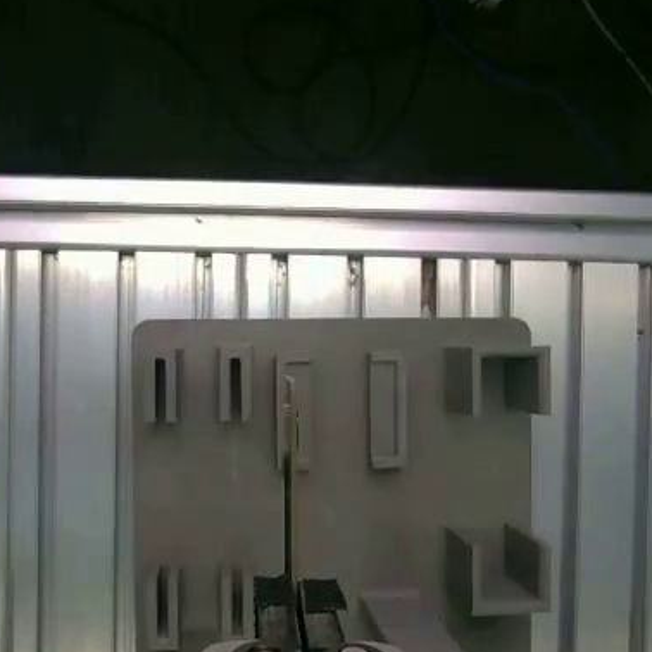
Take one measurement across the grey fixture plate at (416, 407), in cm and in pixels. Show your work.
Physical size ≈ 20.6 cm
Edge pixels: (135, 491), (530, 491)
Size in the image = 530 − 135 = 395 px
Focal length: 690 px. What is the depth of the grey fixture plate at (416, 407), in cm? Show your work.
Distance = focal length × physical size / size in the image = 690 × 20.6 / 395 = 36.0 cm
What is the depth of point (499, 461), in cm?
35.7
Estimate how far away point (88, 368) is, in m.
0.354
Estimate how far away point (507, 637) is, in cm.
35.7
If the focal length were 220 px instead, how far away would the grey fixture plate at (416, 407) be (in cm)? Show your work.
Distance = focal length × physical size / size in the image = 220 × 20.6 / 395 = 11.5 cm
